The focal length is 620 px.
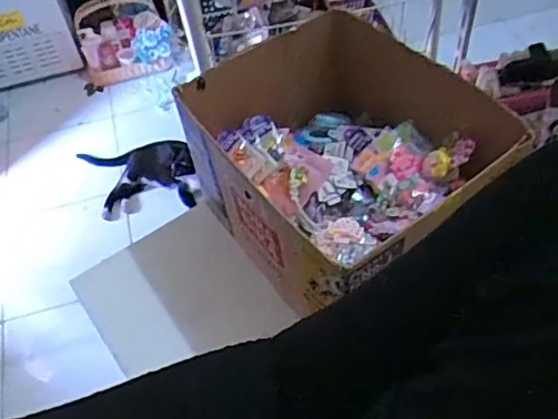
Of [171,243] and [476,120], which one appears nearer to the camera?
[476,120]

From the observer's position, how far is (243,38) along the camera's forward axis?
1290 millimetres

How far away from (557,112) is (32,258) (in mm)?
1552

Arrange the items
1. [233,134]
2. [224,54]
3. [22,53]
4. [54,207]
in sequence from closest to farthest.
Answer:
[233,134] < [224,54] < [54,207] < [22,53]

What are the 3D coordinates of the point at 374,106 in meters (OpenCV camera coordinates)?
(0.158, -0.170, 1.024)

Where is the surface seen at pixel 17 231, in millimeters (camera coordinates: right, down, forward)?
(-813, 67, 1924)

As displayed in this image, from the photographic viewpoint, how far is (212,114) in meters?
0.965

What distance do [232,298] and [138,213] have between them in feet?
3.601

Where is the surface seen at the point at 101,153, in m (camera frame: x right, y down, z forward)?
(-0.619, -0.195, 2.164)

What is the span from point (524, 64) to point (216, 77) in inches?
24.37

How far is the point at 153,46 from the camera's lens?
7.352 feet

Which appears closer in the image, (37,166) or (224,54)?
(224,54)

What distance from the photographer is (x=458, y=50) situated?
120.8 cm

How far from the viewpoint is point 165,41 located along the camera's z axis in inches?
88.30

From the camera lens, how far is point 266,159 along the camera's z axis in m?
0.940

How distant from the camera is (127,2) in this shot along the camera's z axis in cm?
220.6

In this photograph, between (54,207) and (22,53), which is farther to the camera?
(22,53)

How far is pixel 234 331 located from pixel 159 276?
0.146 m

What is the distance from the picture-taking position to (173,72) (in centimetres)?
226.8

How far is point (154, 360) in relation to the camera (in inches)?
35.85

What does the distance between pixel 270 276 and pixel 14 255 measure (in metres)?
1.260

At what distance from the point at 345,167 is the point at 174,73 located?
56.89 inches

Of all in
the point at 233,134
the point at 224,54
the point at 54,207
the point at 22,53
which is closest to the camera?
the point at 233,134
